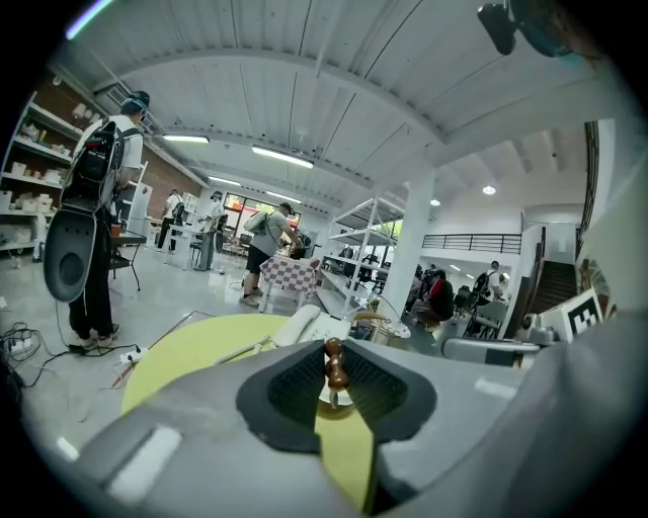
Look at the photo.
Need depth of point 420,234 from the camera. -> I'd estimate 168.3cm.
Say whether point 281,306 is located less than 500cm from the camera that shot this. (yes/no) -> Yes.
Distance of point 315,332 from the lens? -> 38.8cm, roughly.
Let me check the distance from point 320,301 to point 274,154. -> Estimated: 284.6cm.
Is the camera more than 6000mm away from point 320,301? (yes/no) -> No.
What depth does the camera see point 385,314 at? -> It's about 175.6cm away.
